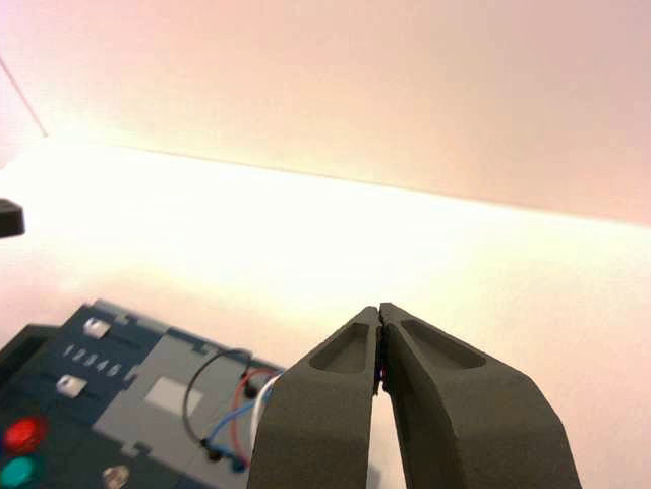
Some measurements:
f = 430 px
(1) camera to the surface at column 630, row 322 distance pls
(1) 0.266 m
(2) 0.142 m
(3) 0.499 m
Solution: 3
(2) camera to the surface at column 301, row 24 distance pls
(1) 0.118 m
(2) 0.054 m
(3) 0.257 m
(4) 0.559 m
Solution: 4
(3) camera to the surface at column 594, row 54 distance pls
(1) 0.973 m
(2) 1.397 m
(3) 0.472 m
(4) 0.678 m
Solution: 3
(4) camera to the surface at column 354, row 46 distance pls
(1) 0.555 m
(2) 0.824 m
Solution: 1
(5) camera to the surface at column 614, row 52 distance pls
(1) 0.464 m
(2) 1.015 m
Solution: 1
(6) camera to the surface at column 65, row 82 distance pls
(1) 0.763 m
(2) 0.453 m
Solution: 1
